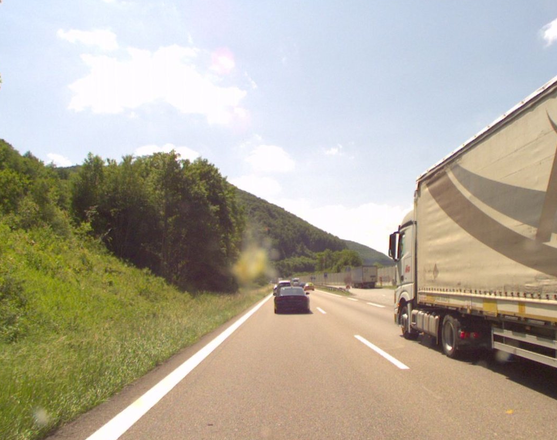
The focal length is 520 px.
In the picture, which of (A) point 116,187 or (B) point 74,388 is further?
(A) point 116,187

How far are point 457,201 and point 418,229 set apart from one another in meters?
2.87

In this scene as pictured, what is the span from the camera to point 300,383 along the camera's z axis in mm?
7732

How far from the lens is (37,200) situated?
39.2 m

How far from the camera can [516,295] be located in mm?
7355

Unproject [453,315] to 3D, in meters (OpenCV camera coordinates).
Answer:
(3.59, 1.96, 10.47)

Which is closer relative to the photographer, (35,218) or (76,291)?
(76,291)

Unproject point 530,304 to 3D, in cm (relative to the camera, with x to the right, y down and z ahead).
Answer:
(342, 115, 698)

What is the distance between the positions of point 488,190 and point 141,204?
146ft

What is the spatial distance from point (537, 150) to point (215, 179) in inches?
1910

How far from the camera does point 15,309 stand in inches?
476

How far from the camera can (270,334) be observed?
15.4 meters

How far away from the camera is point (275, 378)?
8.24 m

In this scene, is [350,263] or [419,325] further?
[350,263]

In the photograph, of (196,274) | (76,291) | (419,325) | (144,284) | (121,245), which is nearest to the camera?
(419,325)

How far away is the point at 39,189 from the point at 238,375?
36.1 meters

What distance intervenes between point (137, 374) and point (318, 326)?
1058 cm

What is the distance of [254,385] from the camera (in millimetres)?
7578

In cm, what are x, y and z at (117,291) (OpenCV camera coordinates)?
(-762, 340, 2417)

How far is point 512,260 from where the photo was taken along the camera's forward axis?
755cm

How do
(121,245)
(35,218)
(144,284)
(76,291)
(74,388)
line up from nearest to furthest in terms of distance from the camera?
(74,388) < (76,291) < (144,284) < (35,218) < (121,245)

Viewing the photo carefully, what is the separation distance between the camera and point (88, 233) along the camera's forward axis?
47371 mm

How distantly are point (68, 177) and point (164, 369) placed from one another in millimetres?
41852
